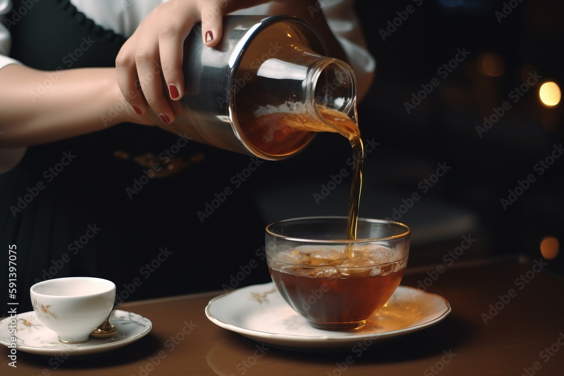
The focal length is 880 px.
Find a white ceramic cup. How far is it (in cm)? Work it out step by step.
Pixel: (73, 305)
Edge pixels: (34, 308), (114, 301)
Span in pixels = √((114 - 34)² + (308 - 301)²) = 80 px
Real span ≈ 5.1 cm
Depth = focal length × real span / span in pixels = 880 × 5.1 / 80 = 56.1 cm
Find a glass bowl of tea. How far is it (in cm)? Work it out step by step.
Pixel: (336, 267)
Edge pixels: (268, 266), (404, 268)
Span in pixels = √((404 - 268)² + (268 - 266)²) = 136 px
Real span ≈ 9.2 cm
Depth = focal length × real span / span in pixels = 880 × 9.2 / 136 = 59.5 cm
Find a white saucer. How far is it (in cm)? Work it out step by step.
Pixel: (296, 331)
Edge pixels: (208, 318), (444, 318)
Span in pixels = 444 - 208 = 236 px
Real span ≈ 16.6 cm
Depth = focal length × real span / span in pixels = 880 × 16.6 / 236 = 61.9 cm
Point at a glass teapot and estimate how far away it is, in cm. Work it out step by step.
Pixel: (263, 88)
Edge pixels: (171, 103), (354, 84)
Span in pixels = √((354 - 171)² + (103 - 84)²) = 184 px
Real span ≈ 11.7 cm
Depth = focal length × real span / span in pixels = 880 × 11.7 / 184 = 56.0 cm
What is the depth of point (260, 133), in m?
0.58
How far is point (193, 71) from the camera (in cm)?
56.5
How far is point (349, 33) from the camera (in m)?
0.80
